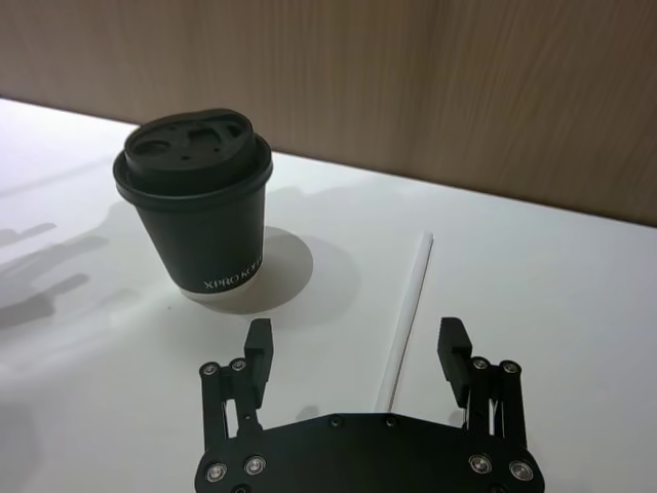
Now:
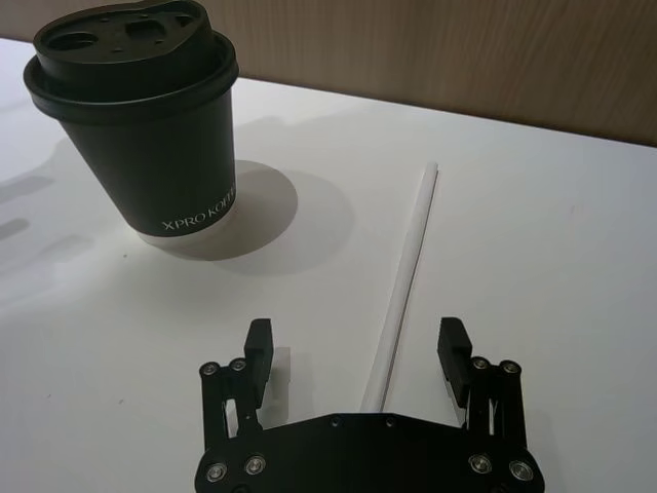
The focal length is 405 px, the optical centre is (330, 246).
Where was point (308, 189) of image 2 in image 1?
[322, 253]
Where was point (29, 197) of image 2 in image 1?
[89, 254]
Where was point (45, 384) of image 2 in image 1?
[106, 415]
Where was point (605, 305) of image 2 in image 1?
[571, 362]
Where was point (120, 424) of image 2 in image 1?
[167, 450]
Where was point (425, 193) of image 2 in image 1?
[421, 259]
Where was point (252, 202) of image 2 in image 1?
[274, 264]
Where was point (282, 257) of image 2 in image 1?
[300, 313]
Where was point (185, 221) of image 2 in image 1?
[222, 281]
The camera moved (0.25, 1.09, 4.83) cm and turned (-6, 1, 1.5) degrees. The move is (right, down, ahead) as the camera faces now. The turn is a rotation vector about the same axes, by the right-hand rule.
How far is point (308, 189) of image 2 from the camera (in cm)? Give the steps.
Match in image 1: (322, 253)
Lens distortion: small
With the camera's turn undone = (322, 253) rotated by (6, -1, -1.5) degrees = (315, 211)
Disparity in y = 211 - 189 = 22 px
Pixels from centre = 211 - 246 = -35 px
Depth = (focal length * move down - pixels from centre * move ahead) / disparity = (405 * 1.09 - (-35) * 4.83) / 22 = (441.45 - (-169.05)) / 22 = 610.5 / 22 = 27.8 cm
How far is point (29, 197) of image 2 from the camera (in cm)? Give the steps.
Match in image 1: (89, 254)
Lens distortion: small
With the camera's turn undone = (89, 254) rotated by (6, -1, -1.5) degrees = (78, 218)
Disparity in x = 78 - 29 = 49 px
Pixels from centre = 78 - 330 = -252 px
Depth = (focal length * move right - pixels from centre * move ahead) / disparity = (405 * 0.25 - (-252) * 4.83) / 49 = (101.25 - (-1217.16)) / 49 = 1318.41 / 49 = 26.9 cm
